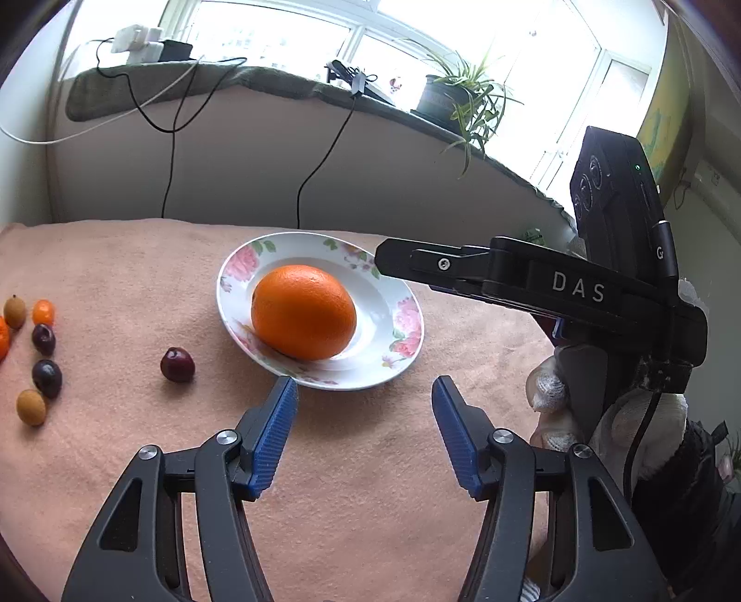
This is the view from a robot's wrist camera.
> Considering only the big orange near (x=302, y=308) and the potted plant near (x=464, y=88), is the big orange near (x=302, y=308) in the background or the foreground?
The foreground
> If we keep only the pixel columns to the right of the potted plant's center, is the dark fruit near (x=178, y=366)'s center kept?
No
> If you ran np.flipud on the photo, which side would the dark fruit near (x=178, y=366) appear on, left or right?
Left
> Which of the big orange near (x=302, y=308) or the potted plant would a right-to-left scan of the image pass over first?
The potted plant
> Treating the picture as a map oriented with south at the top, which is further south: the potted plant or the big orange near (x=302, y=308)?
The potted plant
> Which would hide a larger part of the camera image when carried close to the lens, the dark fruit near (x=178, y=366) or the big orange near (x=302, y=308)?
The big orange
